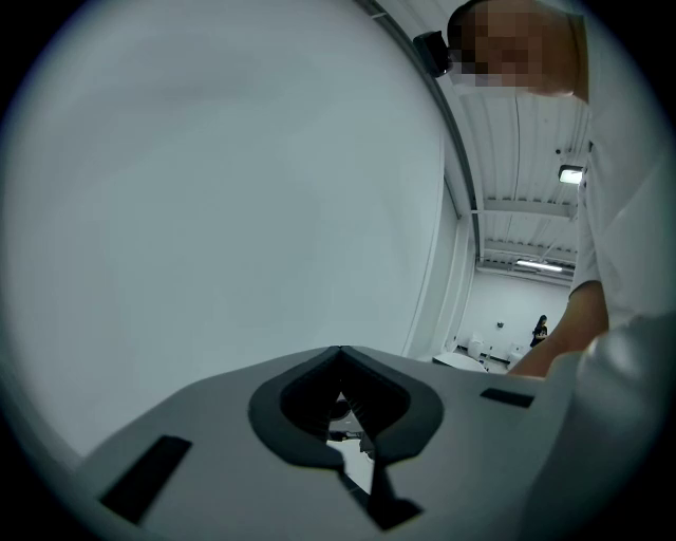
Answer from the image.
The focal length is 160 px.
Estimate the camera's range to pixel (268, 254).
[a] 3.3 inches [b] 11.4 inches [c] 6.1 inches
=> b
Any idea how far pixel (391, 271) is from pixel (411, 300)?
[a] 17.3 inches [b] 11.2 inches
=> b
So is pixel (411, 300) further from the camera than 50 inches, would you say?
[a] Yes [b] No
=> b
How far off is pixel (303, 154) from whoever took this picture?
[a] 21.6 inches [b] 11.8 inches
=> b
Guess how far pixel (212, 220) is from the lens.
[a] 5.0 inches [b] 8.5 inches
=> b
does the camera sit more than 41 inches from pixel (391, 271)
[a] Yes [b] No
=> b
